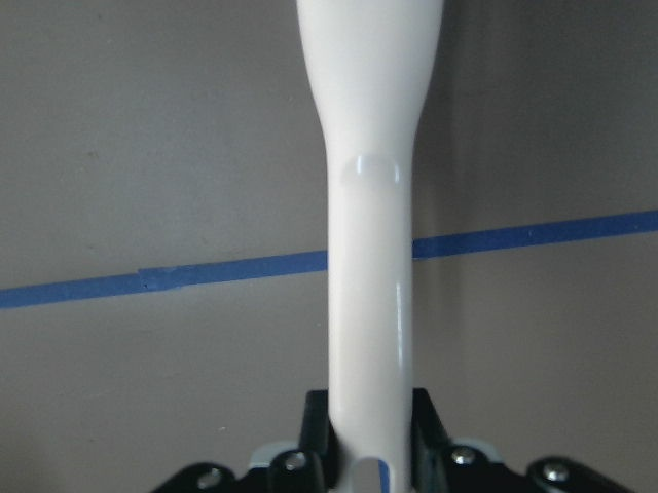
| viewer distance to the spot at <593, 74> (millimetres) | 183 |
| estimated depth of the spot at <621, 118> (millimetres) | 190 |
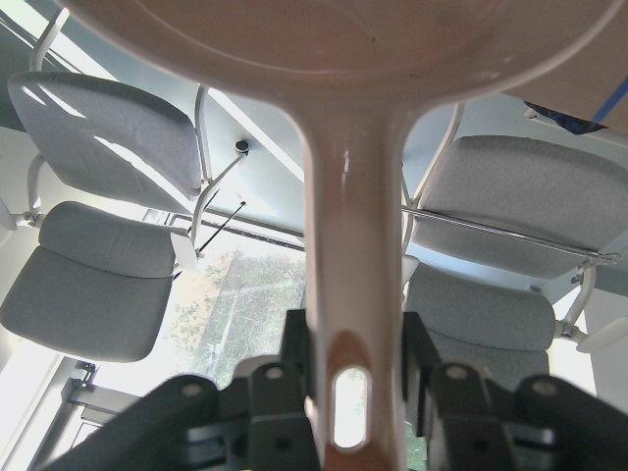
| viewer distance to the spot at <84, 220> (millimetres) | 1279 |
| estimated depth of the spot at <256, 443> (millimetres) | 83 |
